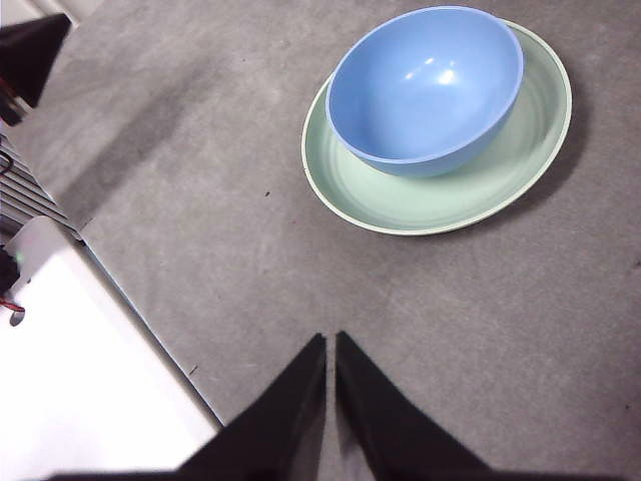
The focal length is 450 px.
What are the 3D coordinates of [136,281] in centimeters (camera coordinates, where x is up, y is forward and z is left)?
(-3.8, 41.0, 17.3)

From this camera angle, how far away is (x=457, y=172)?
330 mm

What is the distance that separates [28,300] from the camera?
0.451 meters

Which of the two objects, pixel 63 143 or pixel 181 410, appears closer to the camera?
pixel 181 410

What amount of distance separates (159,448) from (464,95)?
0.351 m

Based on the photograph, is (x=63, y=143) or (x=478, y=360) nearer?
(x=478, y=360)

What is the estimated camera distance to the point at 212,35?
1.732 ft

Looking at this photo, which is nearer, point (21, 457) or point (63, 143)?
point (21, 457)

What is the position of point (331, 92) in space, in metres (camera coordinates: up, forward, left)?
(0.110, 0.341, -0.002)

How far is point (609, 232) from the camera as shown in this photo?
28.3 centimetres

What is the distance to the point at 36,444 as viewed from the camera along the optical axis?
37.4cm

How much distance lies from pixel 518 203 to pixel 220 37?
38.8 centimetres

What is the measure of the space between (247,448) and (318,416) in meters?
0.032

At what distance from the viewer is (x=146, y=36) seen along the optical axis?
57.9cm

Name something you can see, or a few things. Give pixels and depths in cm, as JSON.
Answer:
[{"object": "blue bowl", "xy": [425, 88], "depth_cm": 36.6}, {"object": "green plate", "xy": [451, 200], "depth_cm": 32.4}]

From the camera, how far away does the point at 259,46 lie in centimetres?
48.8

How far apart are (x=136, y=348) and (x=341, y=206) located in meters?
0.208

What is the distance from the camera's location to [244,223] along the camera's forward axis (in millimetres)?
393
